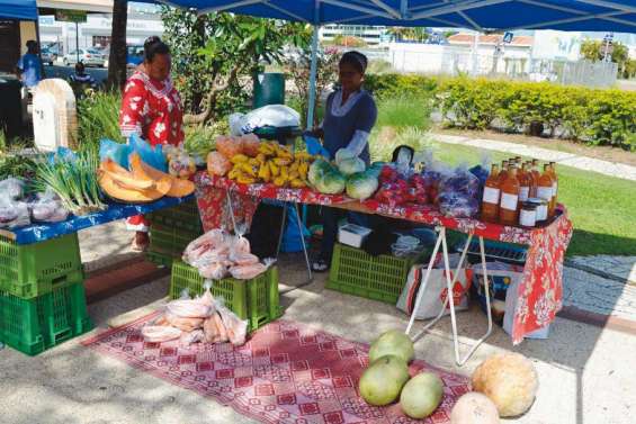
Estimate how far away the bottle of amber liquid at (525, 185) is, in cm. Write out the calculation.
Endpoints: (523, 162), (525, 199)
Physical size: about 22.0 cm
Size in pixels = sqrt((525 - 523)^2 + (199 - 162)^2) = 37 px
Focal length: about 590 px
Depth = focal length * physical size / size in pixels = 590 * 22.0 / 37 = 350.8 cm
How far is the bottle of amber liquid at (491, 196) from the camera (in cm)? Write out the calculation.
Endpoints: (494, 164), (488, 221)
Physical size: about 34.2 cm
Size in pixels = sqrt((494 - 488)^2 + (221 - 164)^2) = 57 px
Depth = focal length * physical size / size in pixels = 590 * 34.2 / 57 = 354.0 cm
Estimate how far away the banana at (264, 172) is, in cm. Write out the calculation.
Endpoints: (264, 162), (264, 182)
Physical size: about 14.1 cm
Size in pixels = 182 - 162 = 20 px
Depth = focal length * physical size / size in pixels = 590 * 14.1 / 20 = 415.9 cm
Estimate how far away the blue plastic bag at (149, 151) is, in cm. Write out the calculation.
Endpoints: (127, 142), (167, 161)
Physical size: about 31.3 cm
Size in pixels = sqrt((167 - 127)^2 + (161 - 142)^2) = 44 px
Depth = focal length * physical size / size in pixels = 590 * 31.3 / 44 = 419.7 cm
